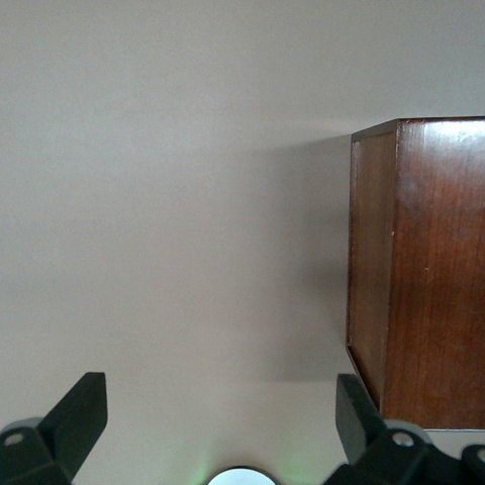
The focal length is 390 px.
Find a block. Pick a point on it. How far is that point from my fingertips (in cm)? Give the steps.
Where the fingertips would meet: at (221, 394), depth ≈ 16.4 cm
Block: at (457, 322), depth ≈ 41.7 cm
Forward = object depth − fingertip depth = 41.7 − 16.4 = 25.3 cm
Right of the fingertips ≈ 23.7 cm
Down from the fingertips ≈ 1.9 cm
Total distance = √(forward² + right² + down²) = √(25.3² + 23.7² + 1.9²) = 34.7 cm
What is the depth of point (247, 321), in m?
0.66
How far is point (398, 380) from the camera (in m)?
0.44
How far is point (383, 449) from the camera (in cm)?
10.1
